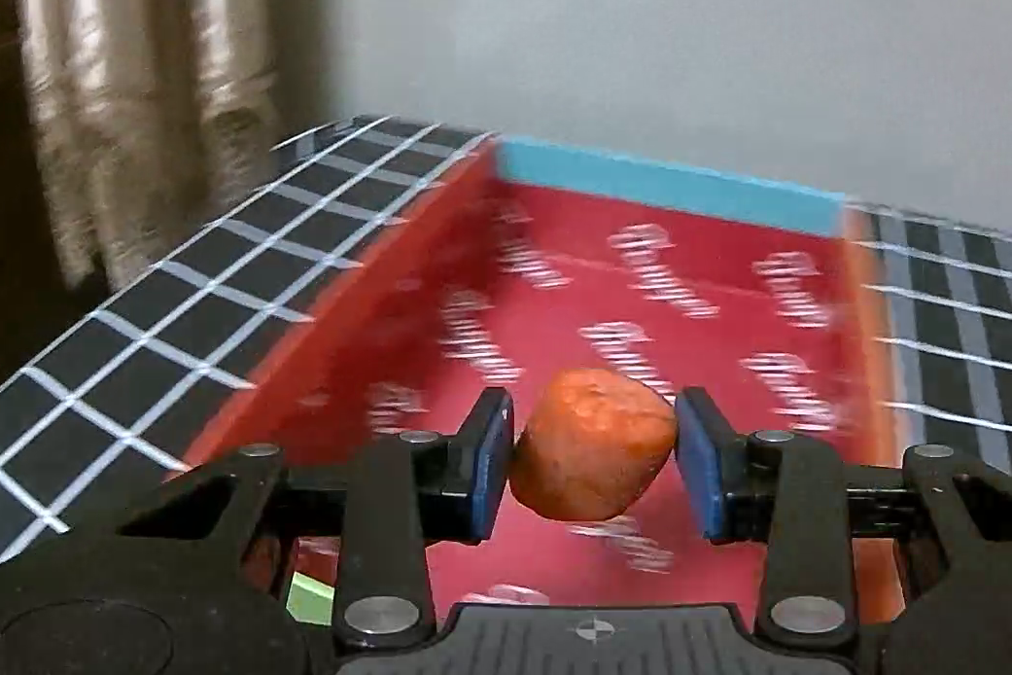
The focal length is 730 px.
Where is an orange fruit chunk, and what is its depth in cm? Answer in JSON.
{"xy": [593, 457], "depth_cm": 13.1}
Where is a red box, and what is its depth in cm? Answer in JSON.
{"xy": [675, 297], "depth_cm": 33.2}
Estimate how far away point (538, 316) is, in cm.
31.3
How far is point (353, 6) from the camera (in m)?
0.538
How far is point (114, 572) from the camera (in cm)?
5.8
